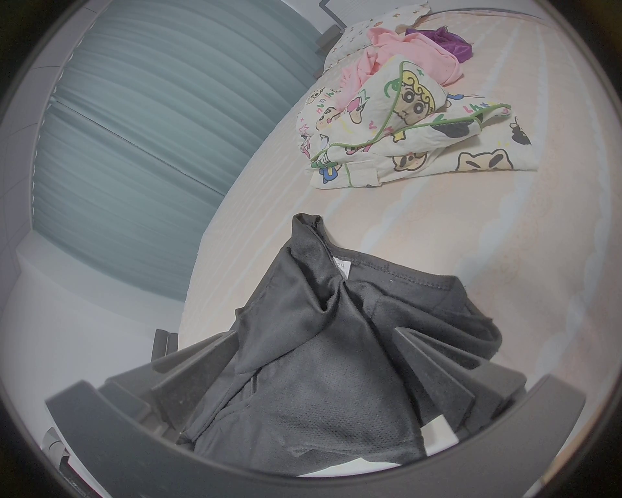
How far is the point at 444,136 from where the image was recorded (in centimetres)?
8.8

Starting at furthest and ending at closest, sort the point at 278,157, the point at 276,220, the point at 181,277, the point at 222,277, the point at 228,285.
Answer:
the point at 181,277
the point at 278,157
the point at 222,277
the point at 228,285
the point at 276,220

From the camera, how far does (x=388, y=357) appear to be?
0.090 m

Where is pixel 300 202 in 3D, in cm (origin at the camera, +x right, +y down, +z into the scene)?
(-1.5, -7.4, 26.2)

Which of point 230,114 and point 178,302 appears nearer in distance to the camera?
point 230,114

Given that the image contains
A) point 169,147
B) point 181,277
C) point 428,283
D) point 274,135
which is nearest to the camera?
point 428,283

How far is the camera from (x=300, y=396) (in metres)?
0.109

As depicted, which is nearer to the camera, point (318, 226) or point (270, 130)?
point (318, 226)

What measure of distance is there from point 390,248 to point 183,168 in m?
1.656

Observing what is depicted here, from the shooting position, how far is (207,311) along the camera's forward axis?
1.306 feet

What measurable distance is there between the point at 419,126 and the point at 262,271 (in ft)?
0.867

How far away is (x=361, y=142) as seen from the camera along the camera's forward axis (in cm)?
15.4

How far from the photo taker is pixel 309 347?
130 mm

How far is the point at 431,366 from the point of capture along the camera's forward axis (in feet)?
0.168

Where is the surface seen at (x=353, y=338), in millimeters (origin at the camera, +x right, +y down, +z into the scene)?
(31, 63, 108)

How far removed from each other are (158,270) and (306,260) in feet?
7.243

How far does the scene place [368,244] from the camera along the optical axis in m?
0.145

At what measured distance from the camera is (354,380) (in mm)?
91

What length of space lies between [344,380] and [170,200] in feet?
5.889

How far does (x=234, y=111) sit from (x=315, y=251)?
1.513 m

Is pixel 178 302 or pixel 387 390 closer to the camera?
pixel 387 390

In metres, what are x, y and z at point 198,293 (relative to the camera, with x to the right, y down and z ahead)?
(-0.431, 0.170, 0.564)

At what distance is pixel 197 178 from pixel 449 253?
1.669 metres
